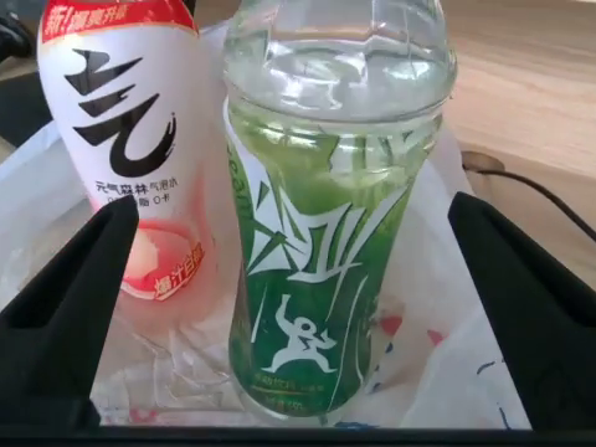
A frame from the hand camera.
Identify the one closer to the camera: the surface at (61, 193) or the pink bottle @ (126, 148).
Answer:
The pink bottle @ (126, 148)
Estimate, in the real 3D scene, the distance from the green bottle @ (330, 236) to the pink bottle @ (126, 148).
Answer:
3.4 in
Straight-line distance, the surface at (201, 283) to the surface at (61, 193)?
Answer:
3.4 in
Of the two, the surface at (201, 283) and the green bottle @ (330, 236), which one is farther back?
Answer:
The surface at (201, 283)
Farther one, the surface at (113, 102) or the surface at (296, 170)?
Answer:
The surface at (113, 102)
